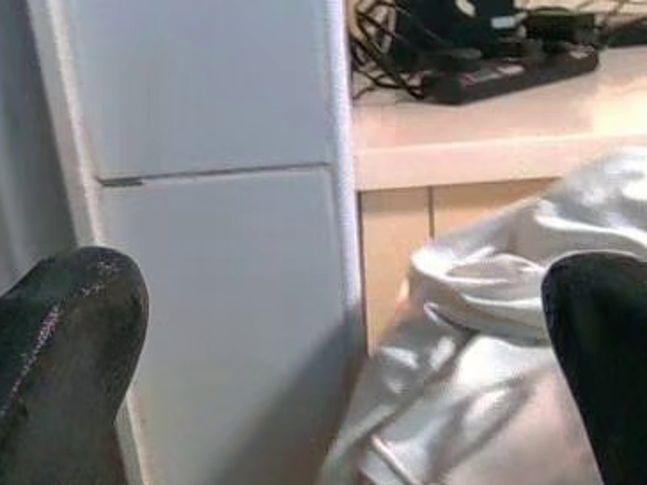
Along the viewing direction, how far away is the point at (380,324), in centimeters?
Approx. 41.5 centimeters.
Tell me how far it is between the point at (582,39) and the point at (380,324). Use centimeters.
Approx. 53.9 centimeters.
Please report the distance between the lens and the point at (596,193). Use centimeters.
Approx. 33.0 centimeters.
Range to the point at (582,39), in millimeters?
Approx. 802 millimeters.
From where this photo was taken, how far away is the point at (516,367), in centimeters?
Approx. 30.8 centimeters.
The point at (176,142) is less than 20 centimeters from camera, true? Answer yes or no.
No.
